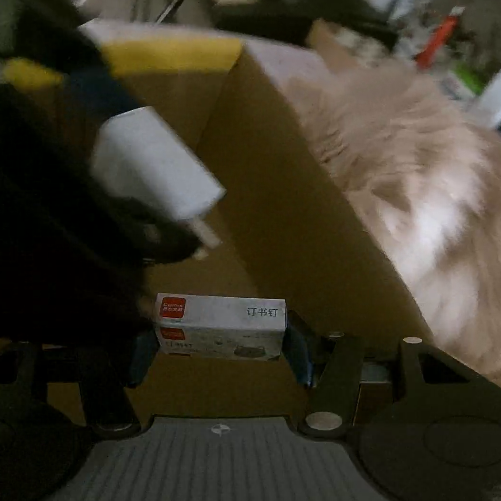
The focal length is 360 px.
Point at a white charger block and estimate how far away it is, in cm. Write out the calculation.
Location: (140, 160)
Edge pixels: (124, 197), (183, 142)
Span in pixels = sqrt((183 - 124)^2 + (197 - 142)^2) = 81 px
True span ≈ 3.2 cm
Distance = focal length * true span / span in pixels = 360 * 3.2 / 81 = 14.2 cm
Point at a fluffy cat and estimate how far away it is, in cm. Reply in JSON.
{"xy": [444, 194], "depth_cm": 24.0}
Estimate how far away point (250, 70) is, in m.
0.202
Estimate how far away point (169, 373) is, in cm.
20.5
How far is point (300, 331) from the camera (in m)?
0.111
